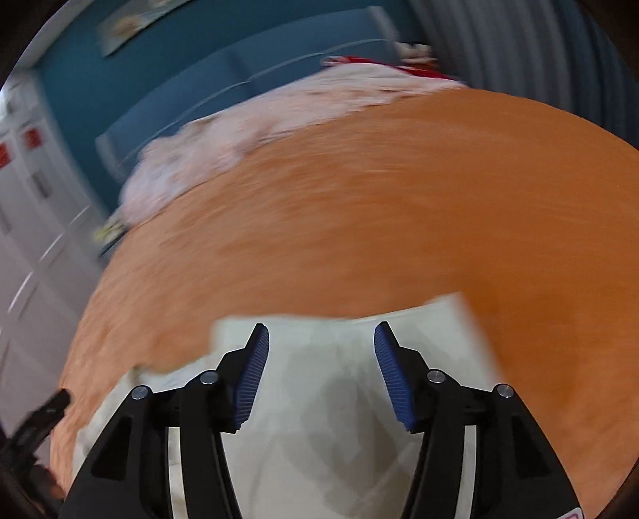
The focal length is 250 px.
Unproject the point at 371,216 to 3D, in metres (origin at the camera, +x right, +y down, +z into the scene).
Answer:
(0.063, -0.066, 0.308)

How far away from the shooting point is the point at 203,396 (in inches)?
2.56

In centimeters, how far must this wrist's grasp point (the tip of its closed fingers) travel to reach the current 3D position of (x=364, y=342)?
5.2

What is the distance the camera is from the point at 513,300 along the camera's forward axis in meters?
0.160

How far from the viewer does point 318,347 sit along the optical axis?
176 mm

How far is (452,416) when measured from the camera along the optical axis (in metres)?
0.056

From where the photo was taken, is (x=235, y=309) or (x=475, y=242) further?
(x=235, y=309)

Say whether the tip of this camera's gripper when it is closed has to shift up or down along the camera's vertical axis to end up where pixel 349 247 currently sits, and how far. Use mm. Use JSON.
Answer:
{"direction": "up", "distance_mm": 60}

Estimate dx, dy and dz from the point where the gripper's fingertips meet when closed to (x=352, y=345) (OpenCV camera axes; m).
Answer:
(0.021, 0.019, 0.041)

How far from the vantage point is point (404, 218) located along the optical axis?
28.2 centimetres

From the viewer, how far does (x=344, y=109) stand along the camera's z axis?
0.861 m

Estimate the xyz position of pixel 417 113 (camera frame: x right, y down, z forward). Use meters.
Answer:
(0.293, -0.473, 0.607)

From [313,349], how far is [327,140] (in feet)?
2.044

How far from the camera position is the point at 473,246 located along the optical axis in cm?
21.5

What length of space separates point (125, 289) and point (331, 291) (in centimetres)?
55.4

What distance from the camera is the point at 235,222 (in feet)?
1.480

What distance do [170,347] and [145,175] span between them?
103.6 centimetres

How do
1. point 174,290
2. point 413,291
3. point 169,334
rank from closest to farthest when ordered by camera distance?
point 413,291
point 169,334
point 174,290

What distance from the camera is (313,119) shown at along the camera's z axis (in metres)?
0.864

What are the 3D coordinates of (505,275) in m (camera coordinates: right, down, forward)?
(0.165, 0.007, 0.179)

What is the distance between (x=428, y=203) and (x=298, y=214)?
193 millimetres

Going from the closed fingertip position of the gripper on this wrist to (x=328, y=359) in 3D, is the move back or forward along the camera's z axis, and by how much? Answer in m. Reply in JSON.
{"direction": "forward", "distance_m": 0.040}

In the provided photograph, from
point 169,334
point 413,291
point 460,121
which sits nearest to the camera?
point 413,291

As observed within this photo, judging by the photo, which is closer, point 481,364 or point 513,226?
point 481,364

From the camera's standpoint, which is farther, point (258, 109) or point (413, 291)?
point (258, 109)

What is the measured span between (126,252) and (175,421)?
93.8cm

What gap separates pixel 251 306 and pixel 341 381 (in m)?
0.151
